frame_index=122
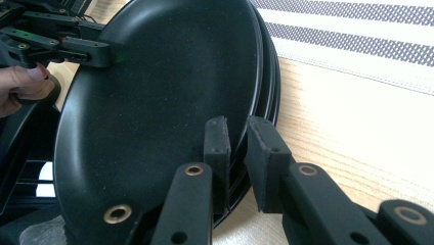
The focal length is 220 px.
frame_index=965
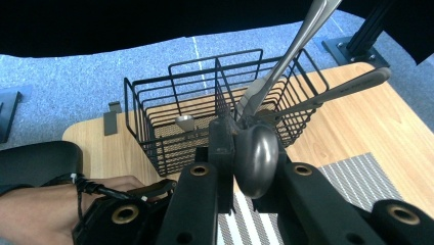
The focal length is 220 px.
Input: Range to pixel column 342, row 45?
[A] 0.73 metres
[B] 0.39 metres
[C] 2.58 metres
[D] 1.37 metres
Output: D
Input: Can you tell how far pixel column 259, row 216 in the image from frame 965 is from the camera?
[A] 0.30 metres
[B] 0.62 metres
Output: A
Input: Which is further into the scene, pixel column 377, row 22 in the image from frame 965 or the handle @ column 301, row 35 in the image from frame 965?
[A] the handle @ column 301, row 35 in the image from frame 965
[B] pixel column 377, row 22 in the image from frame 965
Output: B
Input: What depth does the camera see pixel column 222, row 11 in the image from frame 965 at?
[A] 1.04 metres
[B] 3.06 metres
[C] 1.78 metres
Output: A
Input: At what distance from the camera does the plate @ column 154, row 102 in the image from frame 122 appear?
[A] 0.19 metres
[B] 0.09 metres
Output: A
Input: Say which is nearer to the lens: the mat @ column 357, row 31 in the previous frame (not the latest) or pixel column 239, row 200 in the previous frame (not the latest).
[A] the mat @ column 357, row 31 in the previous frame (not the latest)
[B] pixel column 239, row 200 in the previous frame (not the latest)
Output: B
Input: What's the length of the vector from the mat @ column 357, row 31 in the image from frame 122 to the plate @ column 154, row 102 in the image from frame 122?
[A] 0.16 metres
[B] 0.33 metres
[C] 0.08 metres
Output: A
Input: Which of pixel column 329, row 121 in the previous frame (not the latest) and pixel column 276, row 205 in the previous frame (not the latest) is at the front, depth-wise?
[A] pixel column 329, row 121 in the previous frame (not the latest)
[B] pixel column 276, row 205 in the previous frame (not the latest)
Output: B
